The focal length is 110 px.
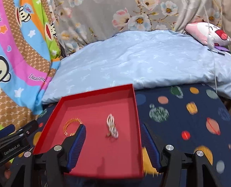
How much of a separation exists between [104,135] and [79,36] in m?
1.054

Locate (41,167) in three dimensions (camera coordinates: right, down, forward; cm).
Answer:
(-5.6, 5.5, 5.4)

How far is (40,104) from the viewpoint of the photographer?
39.9 cm

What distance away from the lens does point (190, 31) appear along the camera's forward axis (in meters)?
0.710

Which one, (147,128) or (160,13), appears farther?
(160,13)

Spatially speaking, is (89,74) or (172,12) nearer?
(89,74)

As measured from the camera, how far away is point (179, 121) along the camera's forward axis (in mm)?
224

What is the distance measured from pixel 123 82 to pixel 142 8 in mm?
853

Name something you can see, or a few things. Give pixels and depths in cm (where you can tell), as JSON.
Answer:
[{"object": "bunched pearl bracelet", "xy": [112, 126]}, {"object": "red tray", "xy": [98, 92], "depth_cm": 32.8}, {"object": "pink plush toy", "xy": [207, 33]}, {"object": "gold bangle", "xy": [71, 124]}]

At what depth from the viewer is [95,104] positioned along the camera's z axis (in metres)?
0.346

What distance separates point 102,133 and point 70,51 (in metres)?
1.075

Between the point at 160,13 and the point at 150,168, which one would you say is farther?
the point at 160,13

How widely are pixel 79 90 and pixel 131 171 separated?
30.6 centimetres

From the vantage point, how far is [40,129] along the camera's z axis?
0.308m

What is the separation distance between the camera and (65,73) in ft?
1.850

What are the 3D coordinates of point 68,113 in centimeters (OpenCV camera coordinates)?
(-15.5, 6.5, 34.2)

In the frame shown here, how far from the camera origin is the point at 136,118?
0.858 feet

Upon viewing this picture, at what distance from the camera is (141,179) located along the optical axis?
0.144 meters
